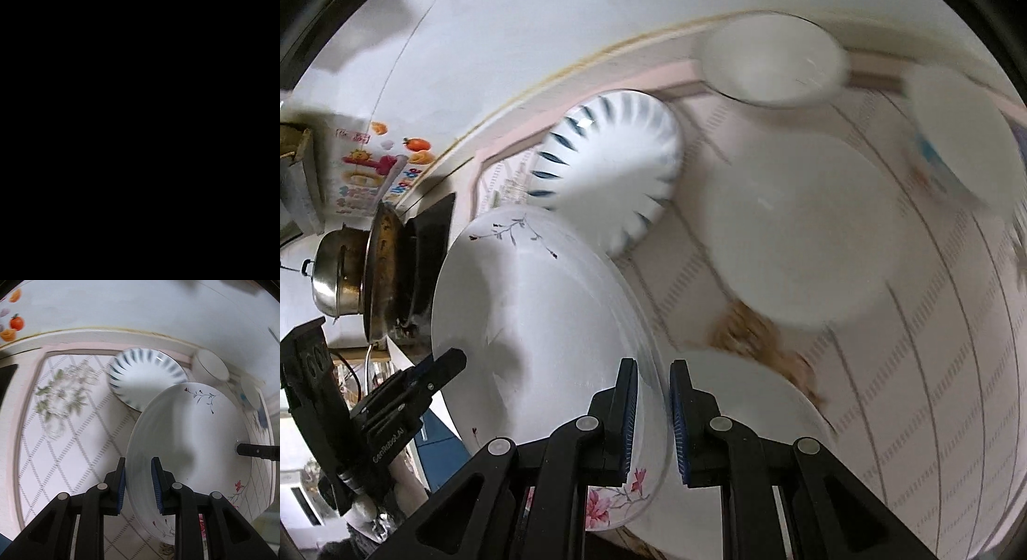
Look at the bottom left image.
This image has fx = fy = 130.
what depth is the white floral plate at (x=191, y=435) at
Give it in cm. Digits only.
16.6
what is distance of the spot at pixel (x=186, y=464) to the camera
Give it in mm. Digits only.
157
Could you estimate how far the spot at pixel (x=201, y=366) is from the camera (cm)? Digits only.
30.7
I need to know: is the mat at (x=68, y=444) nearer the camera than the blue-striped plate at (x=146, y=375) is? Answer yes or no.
yes
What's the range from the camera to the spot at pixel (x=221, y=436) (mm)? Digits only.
170
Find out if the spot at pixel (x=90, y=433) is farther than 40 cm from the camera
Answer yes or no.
no
